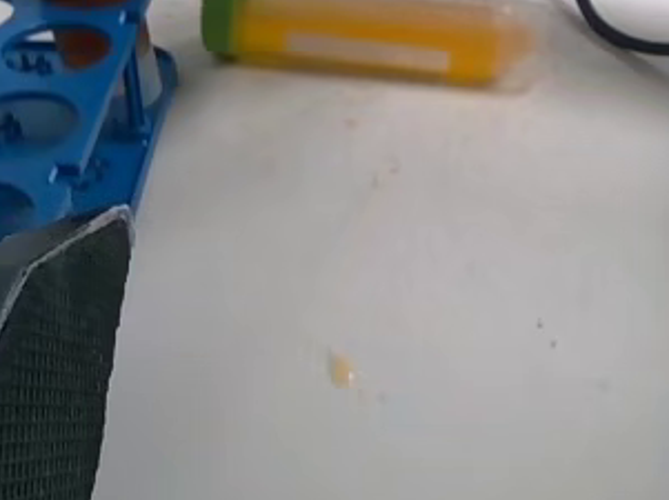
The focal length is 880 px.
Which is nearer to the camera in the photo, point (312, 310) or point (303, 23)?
point (312, 310)

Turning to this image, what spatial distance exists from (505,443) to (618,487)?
0.024 metres

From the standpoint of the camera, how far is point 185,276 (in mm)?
224

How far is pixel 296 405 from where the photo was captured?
19.6 centimetres

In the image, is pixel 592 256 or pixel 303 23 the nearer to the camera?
pixel 592 256

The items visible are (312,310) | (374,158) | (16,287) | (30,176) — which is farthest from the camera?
(374,158)

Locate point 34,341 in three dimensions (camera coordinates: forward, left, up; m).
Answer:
(0.075, 0.025, -0.008)

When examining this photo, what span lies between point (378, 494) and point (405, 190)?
9.8 cm

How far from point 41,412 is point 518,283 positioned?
167 millimetres

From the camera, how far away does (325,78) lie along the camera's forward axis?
29.7cm

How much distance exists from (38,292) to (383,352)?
0.453ft

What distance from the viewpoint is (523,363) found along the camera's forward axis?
8.15 inches

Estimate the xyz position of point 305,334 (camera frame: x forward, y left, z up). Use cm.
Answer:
(21.1, 0.7, -2.0)

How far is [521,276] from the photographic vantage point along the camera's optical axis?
0.228 meters

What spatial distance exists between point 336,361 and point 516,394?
0.041 meters

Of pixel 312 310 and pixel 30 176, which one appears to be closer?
pixel 30 176

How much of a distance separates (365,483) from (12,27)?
0.483 ft

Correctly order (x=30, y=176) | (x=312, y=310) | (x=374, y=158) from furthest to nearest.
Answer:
(x=374, y=158) → (x=312, y=310) → (x=30, y=176)

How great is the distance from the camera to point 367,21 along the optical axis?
0.290 m

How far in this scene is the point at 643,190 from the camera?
256 mm

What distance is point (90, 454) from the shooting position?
89 mm

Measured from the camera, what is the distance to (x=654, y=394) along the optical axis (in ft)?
0.660

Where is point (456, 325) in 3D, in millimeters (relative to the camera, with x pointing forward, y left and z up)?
(214, -29, -18)
